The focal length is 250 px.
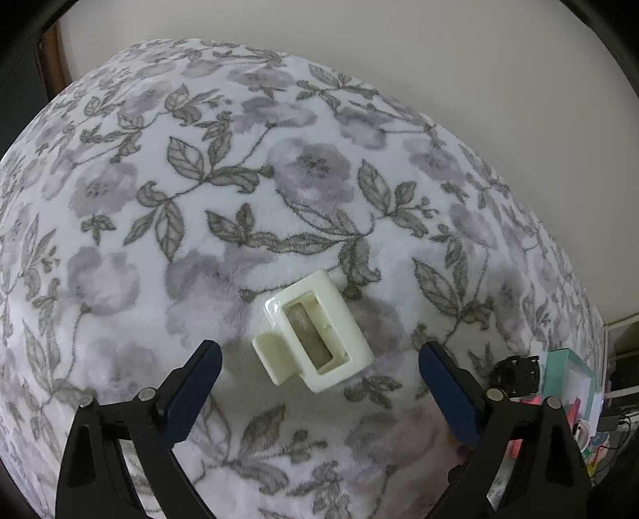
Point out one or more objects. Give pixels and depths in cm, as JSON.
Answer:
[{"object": "floral fleece blanket", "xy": [120, 248], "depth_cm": 11.7}]

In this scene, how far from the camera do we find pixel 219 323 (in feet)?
0.400

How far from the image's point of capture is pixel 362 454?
11.6 centimetres

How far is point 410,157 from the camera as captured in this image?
202 mm

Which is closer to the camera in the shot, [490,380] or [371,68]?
[490,380]

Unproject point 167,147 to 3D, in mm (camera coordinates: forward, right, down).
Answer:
(147, -118, -100)

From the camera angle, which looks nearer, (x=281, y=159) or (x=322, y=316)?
(x=322, y=316)

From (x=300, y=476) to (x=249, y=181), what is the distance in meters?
0.187

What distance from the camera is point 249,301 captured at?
13.0 centimetres

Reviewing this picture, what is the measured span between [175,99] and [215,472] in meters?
0.302

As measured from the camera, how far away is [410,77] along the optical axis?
21.6 cm

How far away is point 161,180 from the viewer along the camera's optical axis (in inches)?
5.41

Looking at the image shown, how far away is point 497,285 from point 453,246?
62 millimetres

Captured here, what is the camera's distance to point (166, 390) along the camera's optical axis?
67 mm

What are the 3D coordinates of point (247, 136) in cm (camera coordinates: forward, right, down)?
(16.5, -5.6, -10.8)

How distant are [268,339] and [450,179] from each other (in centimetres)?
22.5

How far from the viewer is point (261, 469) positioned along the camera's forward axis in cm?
10.0

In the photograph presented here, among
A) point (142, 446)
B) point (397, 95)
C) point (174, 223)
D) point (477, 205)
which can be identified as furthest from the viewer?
point (397, 95)
